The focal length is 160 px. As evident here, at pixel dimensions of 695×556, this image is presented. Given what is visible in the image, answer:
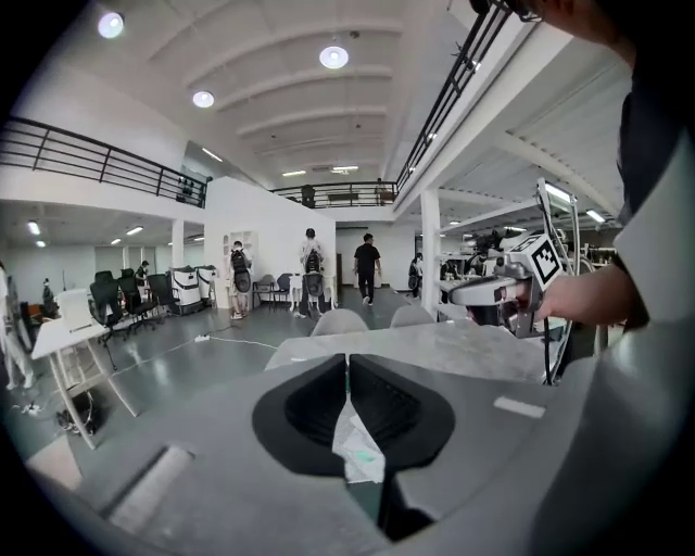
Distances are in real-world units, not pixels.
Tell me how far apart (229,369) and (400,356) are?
200.3cm

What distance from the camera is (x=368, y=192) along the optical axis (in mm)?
5477

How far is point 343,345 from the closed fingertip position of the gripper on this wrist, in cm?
71.8

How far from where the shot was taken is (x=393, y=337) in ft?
2.74

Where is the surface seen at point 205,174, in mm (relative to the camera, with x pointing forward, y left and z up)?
(4102, 4887, 3474)

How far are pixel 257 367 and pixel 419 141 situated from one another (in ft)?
16.69

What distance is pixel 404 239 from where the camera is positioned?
611.0 centimetres

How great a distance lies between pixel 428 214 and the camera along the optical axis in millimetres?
2851

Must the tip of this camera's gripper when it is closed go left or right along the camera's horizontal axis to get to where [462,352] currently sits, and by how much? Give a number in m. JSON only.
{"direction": "right", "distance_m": 0.519}

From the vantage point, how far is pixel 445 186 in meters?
3.09

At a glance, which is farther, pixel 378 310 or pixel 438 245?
pixel 378 310

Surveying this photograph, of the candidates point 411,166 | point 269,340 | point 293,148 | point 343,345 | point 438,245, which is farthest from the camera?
point 293,148

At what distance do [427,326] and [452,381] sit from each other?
1047mm

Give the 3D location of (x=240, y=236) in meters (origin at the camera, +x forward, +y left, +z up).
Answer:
(3.952, 2.882, 1.030)

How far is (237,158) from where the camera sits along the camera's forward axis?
476.8 cm

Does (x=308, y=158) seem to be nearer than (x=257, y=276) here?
No

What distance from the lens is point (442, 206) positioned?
4026mm

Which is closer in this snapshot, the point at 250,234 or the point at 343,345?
the point at 343,345

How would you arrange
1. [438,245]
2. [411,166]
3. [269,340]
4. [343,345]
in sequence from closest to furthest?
[343,345], [269,340], [438,245], [411,166]

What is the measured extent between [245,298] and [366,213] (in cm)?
445.7

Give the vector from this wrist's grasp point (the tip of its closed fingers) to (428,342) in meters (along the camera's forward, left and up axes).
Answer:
(0.633, -0.407, -0.296)

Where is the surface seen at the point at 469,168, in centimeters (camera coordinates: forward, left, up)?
(223.6, -222.6, 190.3)

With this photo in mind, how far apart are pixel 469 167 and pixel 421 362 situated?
3.35 m

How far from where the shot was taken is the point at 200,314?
126.97 inches

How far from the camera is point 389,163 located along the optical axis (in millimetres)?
5438

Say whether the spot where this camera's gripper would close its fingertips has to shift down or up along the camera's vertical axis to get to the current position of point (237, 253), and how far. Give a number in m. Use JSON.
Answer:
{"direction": "up", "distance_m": 0.490}

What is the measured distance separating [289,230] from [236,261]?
152.6cm
